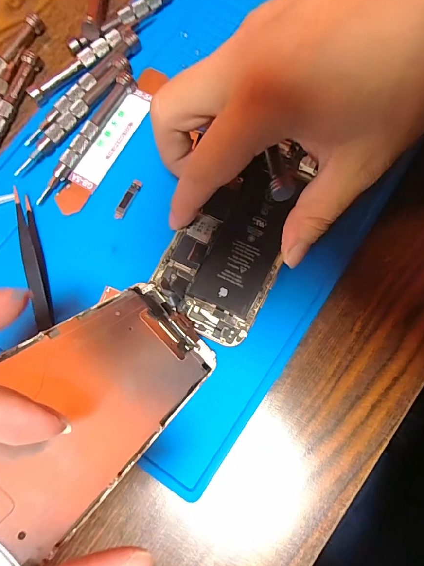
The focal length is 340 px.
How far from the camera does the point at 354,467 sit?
0.568ft

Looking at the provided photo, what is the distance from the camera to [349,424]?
0.18 metres

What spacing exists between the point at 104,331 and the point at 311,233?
0.12 m

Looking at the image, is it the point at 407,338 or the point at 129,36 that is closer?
the point at 407,338

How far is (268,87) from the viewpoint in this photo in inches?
5.51

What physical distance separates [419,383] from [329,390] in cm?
5.1

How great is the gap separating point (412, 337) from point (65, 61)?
0.30m

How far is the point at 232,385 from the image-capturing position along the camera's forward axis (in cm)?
18.6

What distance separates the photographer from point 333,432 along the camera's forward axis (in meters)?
0.18

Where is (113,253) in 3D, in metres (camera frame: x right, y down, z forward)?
(-0.061, -0.017, 0.215)

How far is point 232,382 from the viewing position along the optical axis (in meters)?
0.19

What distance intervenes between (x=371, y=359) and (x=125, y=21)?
0.926 ft

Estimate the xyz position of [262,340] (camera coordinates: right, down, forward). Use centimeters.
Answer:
(2.9, 3.5, 19.1)

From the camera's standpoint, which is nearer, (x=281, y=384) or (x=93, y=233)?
(x=281, y=384)

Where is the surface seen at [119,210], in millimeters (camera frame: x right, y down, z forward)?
(-58, -44, 220)

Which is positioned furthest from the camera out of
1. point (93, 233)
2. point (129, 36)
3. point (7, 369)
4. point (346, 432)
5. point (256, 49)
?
point (129, 36)

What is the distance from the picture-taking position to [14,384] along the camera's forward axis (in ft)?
0.39

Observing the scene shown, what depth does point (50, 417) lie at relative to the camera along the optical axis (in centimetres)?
10.2

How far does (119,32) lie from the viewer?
0.25 metres

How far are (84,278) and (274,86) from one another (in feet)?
0.48

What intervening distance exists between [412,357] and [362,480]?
0.245 ft

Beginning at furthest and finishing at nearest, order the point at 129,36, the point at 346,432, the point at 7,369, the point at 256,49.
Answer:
the point at 129,36
the point at 346,432
the point at 256,49
the point at 7,369

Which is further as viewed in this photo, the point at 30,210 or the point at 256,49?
the point at 30,210
